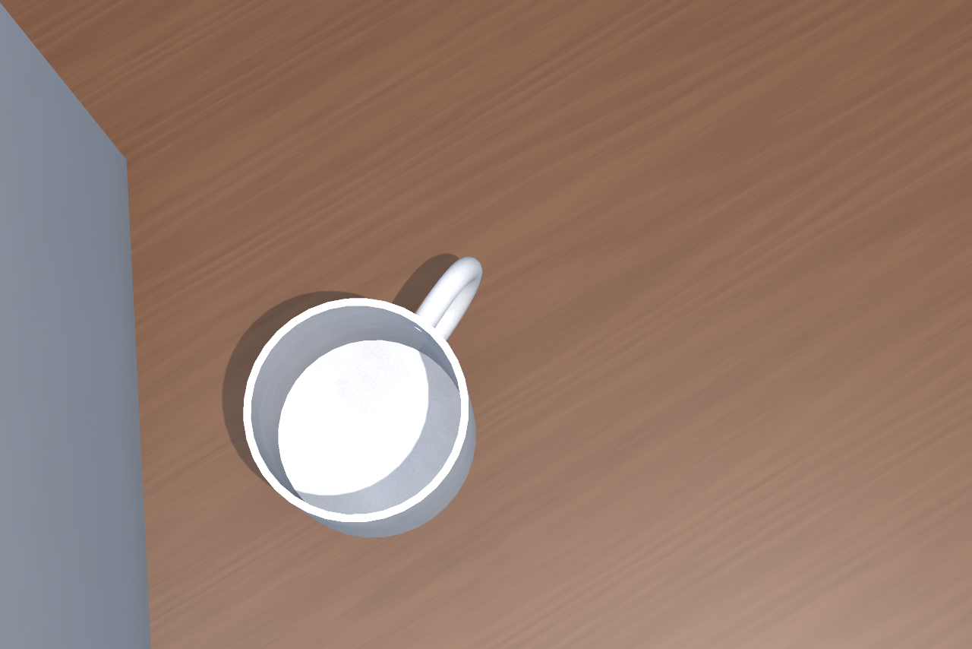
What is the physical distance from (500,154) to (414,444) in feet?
0.438

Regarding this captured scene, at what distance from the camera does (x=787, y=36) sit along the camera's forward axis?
0.821m

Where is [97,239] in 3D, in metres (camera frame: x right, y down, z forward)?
(-0.156, -0.034, 0.746)

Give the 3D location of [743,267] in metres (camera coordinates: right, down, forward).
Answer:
(0.111, -0.025, 0.802)

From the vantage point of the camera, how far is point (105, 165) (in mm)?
775

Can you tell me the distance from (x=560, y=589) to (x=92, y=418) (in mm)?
209

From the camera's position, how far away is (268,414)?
76.1 cm

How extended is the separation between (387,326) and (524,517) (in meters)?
0.102

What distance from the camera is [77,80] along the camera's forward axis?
2.713ft

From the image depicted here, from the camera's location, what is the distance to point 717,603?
77.6 cm

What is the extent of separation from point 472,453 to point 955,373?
209 mm

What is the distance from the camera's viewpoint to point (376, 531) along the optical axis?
2.473 ft

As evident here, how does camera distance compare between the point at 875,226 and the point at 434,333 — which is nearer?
the point at 434,333

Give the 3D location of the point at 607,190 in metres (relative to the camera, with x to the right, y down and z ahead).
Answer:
(0.053, -0.059, 0.810)

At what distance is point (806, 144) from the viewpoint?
0.812 metres

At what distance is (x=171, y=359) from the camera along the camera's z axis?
31.58 inches

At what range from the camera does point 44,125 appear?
2.214ft

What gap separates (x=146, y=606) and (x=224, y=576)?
3.4cm

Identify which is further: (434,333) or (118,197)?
(118,197)

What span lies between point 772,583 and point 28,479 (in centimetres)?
32.3
